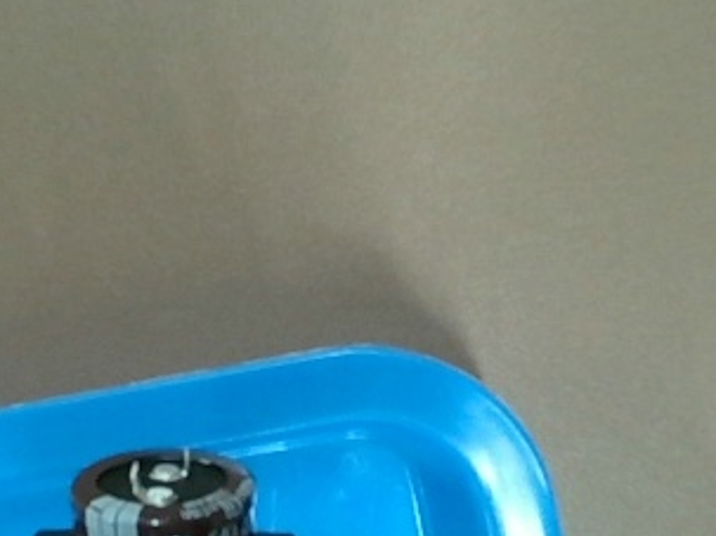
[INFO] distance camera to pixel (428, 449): 0.183 metres
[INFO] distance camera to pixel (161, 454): 0.149 metres
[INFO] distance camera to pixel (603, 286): 0.208 metres
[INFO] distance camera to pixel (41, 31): 0.198 metres
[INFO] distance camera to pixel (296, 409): 0.173 metres
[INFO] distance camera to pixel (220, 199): 0.203 metres
